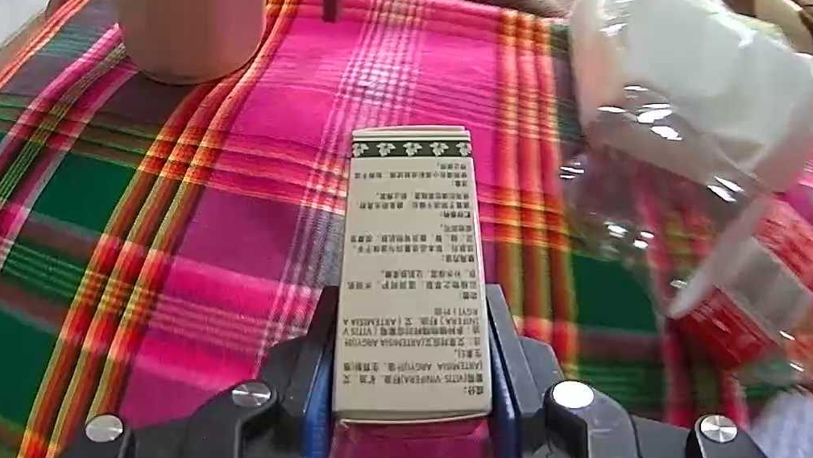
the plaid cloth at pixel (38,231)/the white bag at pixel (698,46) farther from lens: The white bag.
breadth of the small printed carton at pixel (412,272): 3.0 cm.
